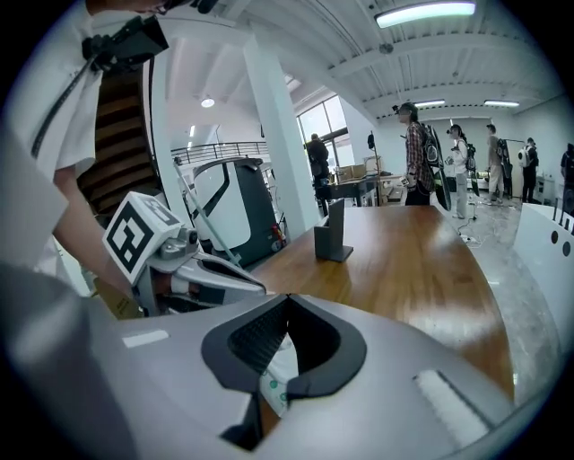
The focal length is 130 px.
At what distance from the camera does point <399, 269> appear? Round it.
Depth: 26cm.

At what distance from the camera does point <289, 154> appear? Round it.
Depth: 97cm.

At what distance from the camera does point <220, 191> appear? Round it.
Depth: 110cm.

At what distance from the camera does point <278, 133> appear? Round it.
Depth: 94cm.

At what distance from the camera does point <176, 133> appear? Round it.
Depth: 416cm.

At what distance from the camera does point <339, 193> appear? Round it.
Depth: 138cm.

